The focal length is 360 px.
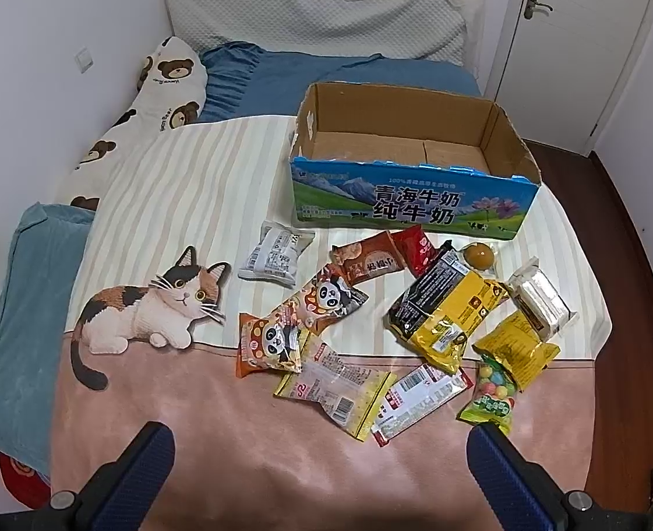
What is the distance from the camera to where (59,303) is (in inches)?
27.41

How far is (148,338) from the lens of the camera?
1.327ft

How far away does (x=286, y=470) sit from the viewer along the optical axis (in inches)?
13.31

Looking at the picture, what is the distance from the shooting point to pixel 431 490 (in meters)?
0.322

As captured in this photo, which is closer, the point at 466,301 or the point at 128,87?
the point at 466,301

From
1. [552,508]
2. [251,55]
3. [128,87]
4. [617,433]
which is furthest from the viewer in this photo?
[251,55]

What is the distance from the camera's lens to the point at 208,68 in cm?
142.1

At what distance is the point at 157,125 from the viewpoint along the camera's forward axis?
3.781 ft

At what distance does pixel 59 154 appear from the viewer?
0.884 metres

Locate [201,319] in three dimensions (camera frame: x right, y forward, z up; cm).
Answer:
(-15.7, 42.9, -6.5)

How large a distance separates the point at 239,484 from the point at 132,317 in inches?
9.85

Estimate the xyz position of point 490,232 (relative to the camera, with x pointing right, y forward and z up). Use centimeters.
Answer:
(22.1, 45.1, 5.0)

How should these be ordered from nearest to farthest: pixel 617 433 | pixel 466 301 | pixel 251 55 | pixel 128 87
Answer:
pixel 466 301, pixel 617 433, pixel 128 87, pixel 251 55

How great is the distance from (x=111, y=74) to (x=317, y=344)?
4.466 feet

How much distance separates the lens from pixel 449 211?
43.0cm

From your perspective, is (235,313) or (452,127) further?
(452,127)

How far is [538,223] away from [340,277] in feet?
1.041

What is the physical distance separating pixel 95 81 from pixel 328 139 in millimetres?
1040

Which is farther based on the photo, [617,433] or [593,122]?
[593,122]

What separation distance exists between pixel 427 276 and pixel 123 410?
405 millimetres

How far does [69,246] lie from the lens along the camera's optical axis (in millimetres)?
768

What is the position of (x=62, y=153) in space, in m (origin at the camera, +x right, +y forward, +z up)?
(-0.846, 0.898, 0.405)

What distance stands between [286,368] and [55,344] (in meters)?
0.656
